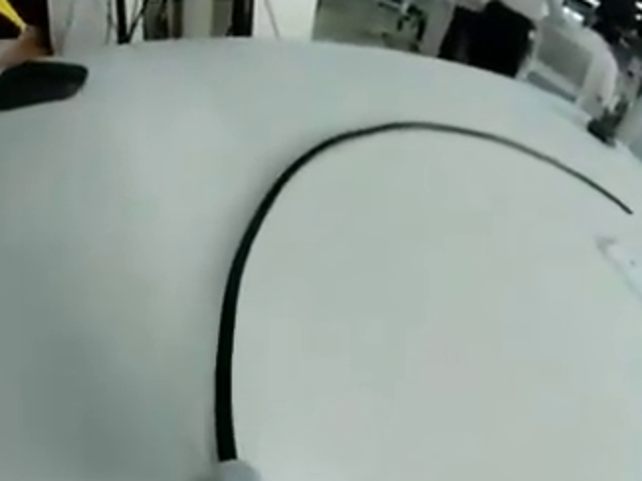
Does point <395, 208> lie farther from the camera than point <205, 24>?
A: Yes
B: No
B
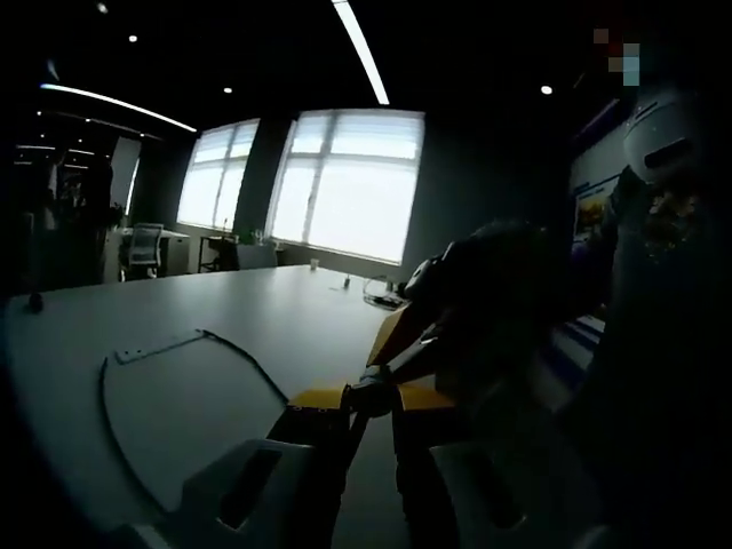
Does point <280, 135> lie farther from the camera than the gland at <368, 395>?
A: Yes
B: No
A
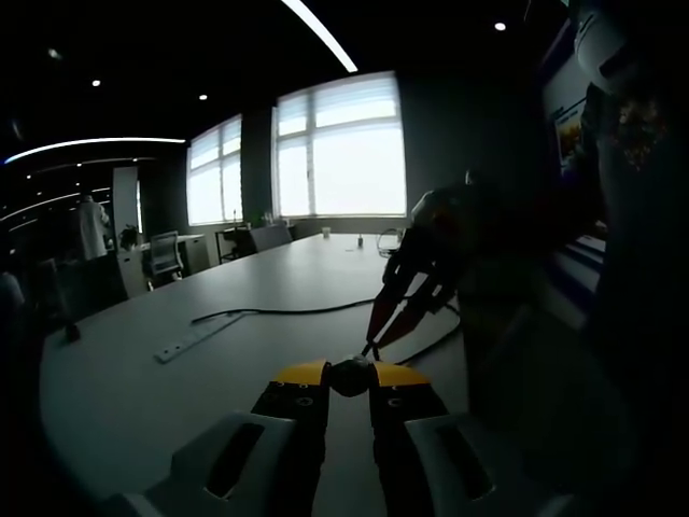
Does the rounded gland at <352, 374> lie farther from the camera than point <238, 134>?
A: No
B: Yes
A
